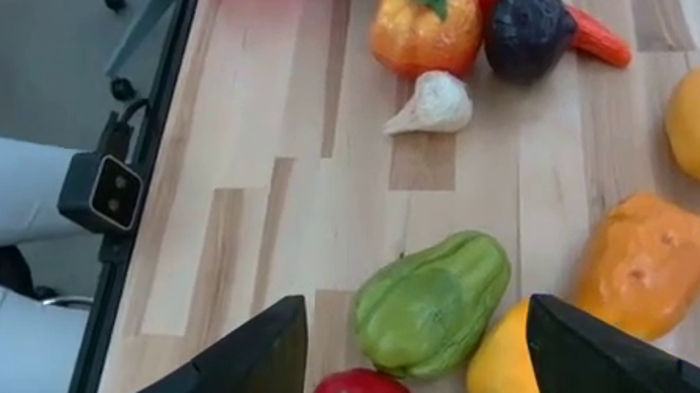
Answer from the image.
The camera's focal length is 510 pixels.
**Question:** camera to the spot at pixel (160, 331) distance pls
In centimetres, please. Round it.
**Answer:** 35

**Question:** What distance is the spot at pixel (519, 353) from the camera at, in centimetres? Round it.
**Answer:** 25

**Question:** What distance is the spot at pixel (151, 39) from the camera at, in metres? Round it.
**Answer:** 1.67

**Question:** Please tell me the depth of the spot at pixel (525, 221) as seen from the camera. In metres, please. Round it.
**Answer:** 0.33

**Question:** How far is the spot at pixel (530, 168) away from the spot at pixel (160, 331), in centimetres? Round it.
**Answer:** 28

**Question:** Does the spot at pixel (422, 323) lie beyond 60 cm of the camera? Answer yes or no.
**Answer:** No

